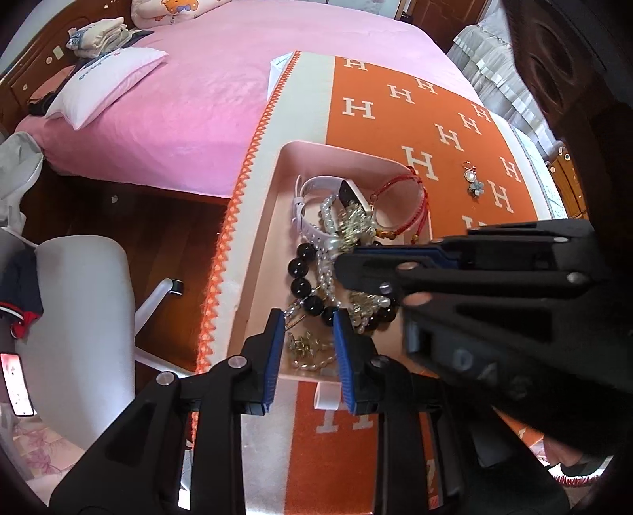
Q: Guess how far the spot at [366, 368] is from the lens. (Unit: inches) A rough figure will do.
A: I'd say 3 inches.
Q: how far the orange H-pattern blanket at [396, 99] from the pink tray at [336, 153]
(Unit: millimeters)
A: About 241 millimeters.
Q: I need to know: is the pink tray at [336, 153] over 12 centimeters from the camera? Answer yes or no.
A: Yes.
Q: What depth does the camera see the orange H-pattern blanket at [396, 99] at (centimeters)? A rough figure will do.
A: That's 33 centimeters.
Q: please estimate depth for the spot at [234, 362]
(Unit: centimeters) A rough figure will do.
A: It's roughly 8 centimeters from the lens.
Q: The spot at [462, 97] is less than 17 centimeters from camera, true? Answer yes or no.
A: No.
